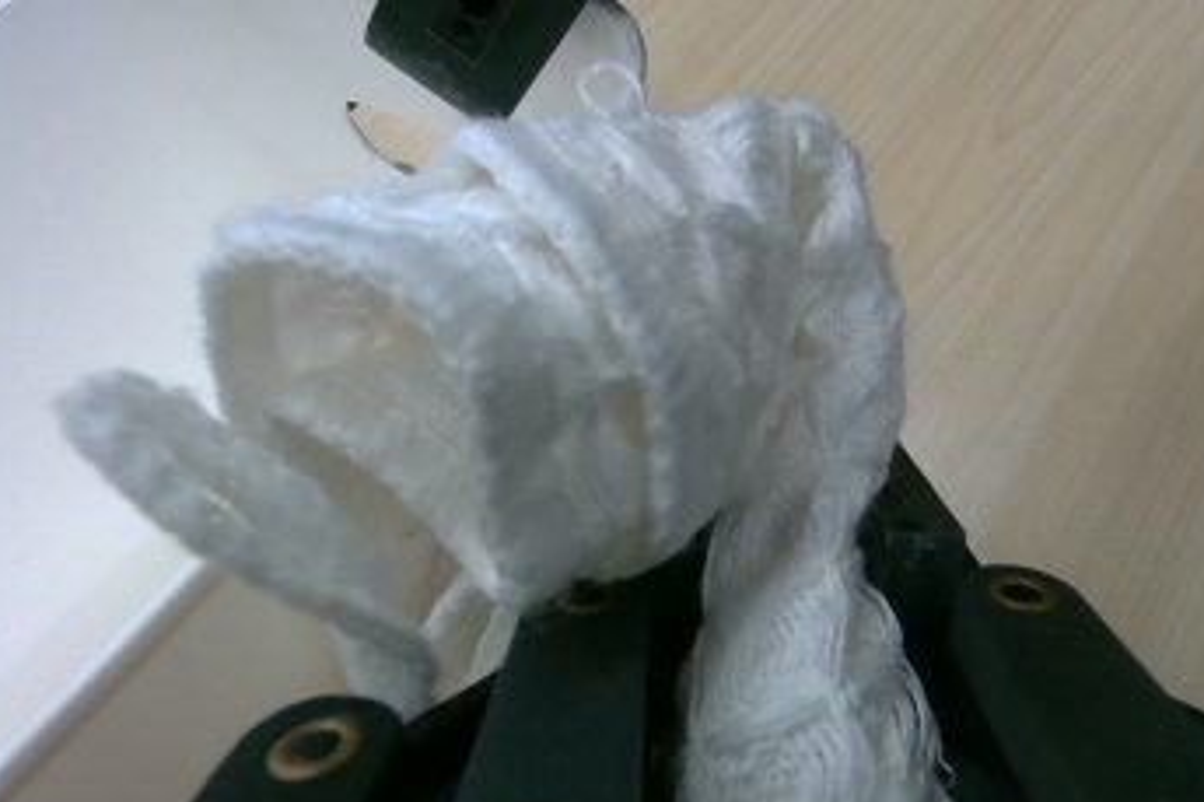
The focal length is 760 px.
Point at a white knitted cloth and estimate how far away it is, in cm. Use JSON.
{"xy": [554, 348], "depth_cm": 6.1}
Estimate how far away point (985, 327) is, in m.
0.238
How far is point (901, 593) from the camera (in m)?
0.078
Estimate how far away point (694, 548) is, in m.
0.077
